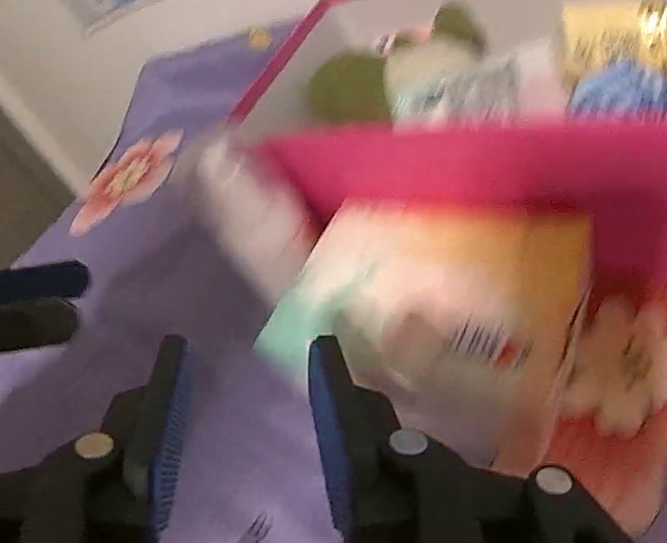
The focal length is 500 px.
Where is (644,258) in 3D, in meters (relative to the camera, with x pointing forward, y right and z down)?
(0.186, 0.138, -0.002)

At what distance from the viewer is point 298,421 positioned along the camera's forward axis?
0.765ft

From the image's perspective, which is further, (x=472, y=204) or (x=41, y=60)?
(x=41, y=60)

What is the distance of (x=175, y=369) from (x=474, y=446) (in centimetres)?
12.5

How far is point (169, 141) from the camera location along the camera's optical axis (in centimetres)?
54.2

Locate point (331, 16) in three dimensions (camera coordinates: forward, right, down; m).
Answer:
(0.345, 0.004, -0.194)

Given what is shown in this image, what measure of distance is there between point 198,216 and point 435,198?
9.62 inches

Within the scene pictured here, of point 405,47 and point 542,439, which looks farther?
point 405,47

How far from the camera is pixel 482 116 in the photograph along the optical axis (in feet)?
0.731

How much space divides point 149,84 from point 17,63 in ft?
2.323

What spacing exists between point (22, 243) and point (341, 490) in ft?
5.119

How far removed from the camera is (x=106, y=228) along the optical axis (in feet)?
1.537

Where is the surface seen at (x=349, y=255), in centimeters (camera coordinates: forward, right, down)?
(21.8, 0.7, -0.7)

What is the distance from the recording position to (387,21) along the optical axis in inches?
13.09

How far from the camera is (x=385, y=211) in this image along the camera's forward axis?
23.1cm

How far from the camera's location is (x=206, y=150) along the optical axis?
0.222 meters

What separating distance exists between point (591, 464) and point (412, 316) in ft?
0.315

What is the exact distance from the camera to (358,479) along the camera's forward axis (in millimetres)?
80

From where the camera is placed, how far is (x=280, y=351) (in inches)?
8.22

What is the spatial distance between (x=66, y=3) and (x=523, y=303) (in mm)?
847

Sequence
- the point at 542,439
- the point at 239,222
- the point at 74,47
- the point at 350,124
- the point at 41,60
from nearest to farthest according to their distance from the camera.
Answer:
the point at 542,439
the point at 239,222
the point at 350,124
the point at 74,47
the point at 41,60

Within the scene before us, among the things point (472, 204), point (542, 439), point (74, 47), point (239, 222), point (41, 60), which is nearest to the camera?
point (542, 439)

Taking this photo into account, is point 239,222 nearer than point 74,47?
Yes
